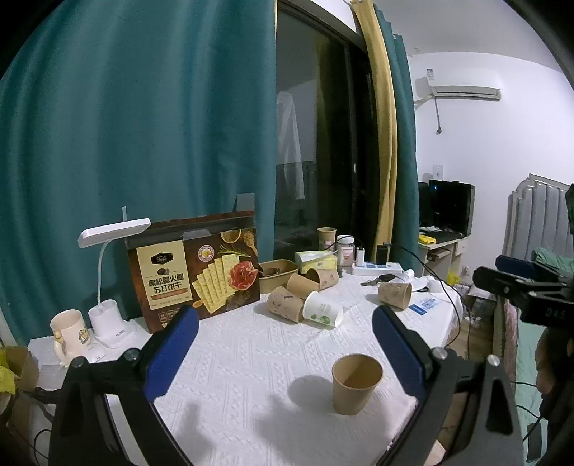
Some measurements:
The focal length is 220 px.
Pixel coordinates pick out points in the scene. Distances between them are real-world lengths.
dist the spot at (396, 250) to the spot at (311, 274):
79 centimeters
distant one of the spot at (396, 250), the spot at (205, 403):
the spot at (396, 250)
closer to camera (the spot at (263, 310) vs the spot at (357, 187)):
the spot at (263, 310)
